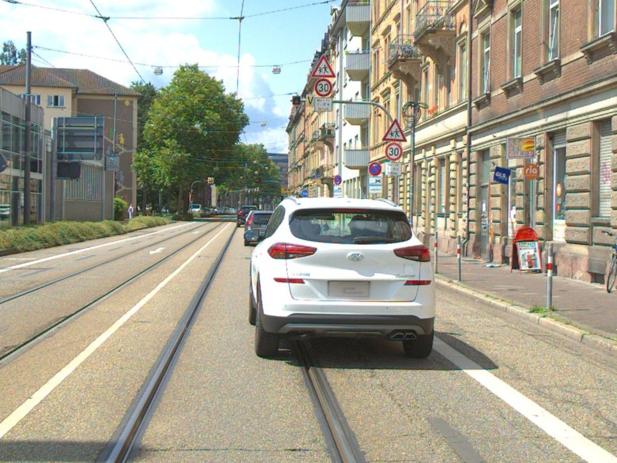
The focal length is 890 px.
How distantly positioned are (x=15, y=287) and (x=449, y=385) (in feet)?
36.7

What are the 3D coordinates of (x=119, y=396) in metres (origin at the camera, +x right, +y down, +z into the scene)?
(-1.54, 1.29, 7.31)

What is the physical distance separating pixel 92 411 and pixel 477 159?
23.5 metres

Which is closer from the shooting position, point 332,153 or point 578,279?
point 578,279

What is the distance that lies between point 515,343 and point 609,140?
9177 mm

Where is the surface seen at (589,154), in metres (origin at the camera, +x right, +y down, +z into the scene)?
(6.06, -1.59, 19.45)

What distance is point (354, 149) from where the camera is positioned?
6119cm

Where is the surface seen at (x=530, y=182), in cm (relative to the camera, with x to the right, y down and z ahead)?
(590, -124, 2387)

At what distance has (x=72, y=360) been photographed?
29.3ft

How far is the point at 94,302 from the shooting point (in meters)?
14.5

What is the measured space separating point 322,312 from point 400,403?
1.26 metres

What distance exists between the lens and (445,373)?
879cm

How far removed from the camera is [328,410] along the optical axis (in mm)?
8224

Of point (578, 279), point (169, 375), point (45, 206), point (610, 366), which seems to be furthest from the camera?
point (45, 206)

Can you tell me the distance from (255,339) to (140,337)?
1376 millimetres

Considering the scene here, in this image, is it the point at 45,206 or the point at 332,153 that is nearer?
the point at 45,206

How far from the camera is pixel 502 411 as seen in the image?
7.20m

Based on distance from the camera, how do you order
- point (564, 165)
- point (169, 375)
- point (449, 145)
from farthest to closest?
point (449, 145), point (564, 165), point (169, 375)

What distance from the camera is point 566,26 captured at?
2078 centimetres

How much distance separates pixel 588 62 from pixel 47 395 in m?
15.5

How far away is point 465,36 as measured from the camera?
1194 inches

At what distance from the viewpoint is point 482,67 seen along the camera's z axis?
28.5 m

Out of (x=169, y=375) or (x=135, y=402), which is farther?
(x=169, y=375)
